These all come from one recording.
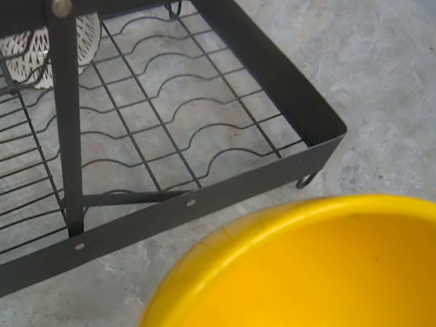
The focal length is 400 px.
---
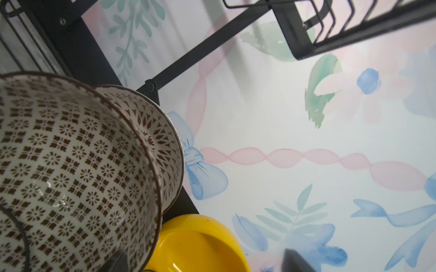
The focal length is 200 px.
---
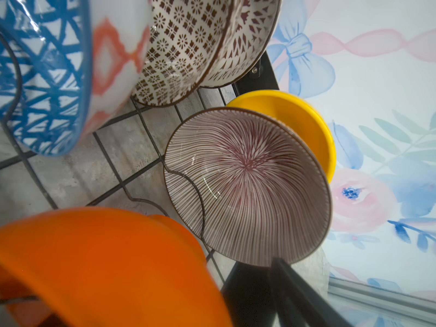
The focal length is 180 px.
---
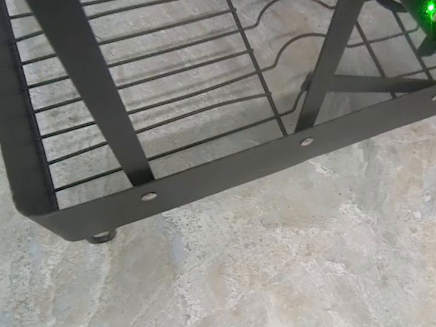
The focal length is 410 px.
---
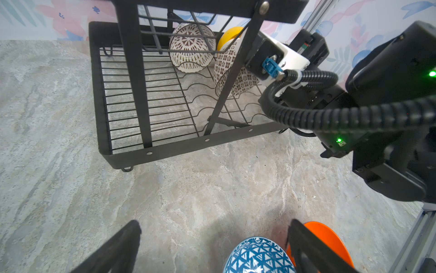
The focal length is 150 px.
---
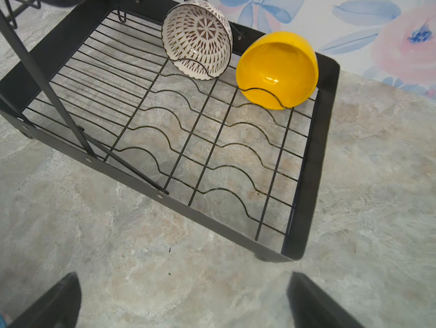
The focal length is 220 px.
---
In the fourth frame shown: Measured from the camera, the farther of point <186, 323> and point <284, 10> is point <284, 10>.
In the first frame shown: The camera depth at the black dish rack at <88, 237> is 0.29 metres.
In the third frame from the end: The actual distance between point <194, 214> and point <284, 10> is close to 0.18 metres.
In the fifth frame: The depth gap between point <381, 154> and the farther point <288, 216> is 0.15 metres.
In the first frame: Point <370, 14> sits 0.63 metres from the camera.
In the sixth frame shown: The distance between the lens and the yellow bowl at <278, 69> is 0.35 metres.
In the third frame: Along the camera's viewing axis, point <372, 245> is 0.40 metres out.
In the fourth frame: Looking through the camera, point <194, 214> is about 0.29 metres away.
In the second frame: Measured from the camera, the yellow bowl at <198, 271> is 0.21 metres away.
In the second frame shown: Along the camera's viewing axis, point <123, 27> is 0.25 metres out.
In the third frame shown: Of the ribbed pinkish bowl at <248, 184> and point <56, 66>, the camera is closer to point <56, 66>.
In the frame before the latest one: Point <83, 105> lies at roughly 0.29 metres from the camera.
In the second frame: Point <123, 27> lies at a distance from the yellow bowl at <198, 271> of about 0.28 metres.
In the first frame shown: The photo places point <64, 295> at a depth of 0.32 metres.
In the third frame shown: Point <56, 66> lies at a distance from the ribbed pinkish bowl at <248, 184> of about 0.16 metres.
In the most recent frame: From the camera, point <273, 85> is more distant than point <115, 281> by 0.11 metres.
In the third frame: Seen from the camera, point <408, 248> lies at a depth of 0.37 metres.
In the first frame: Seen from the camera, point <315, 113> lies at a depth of 0.41 metres.
